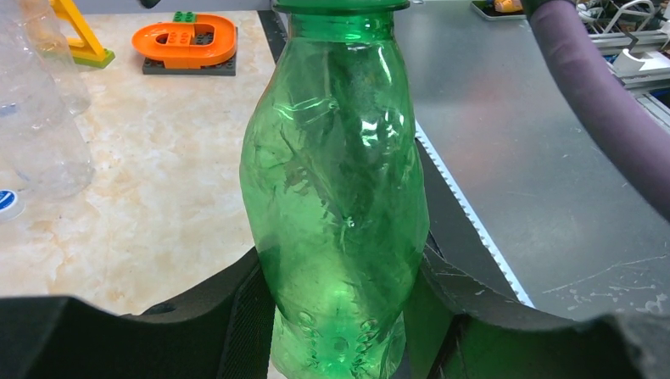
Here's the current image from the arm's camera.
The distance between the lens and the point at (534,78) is 63 cm.
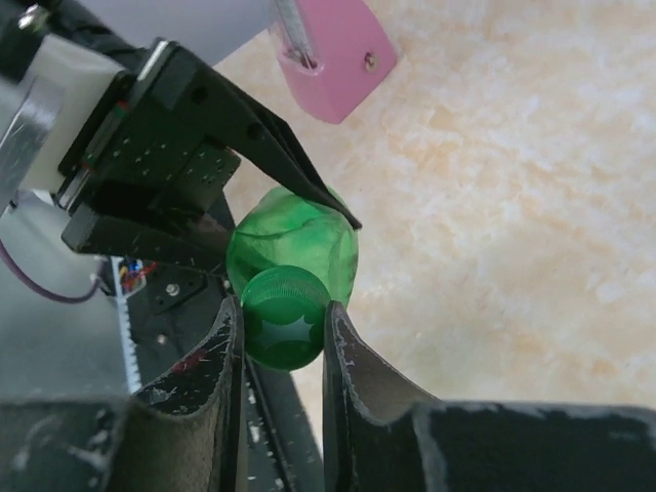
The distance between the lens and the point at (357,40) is 46 cm.
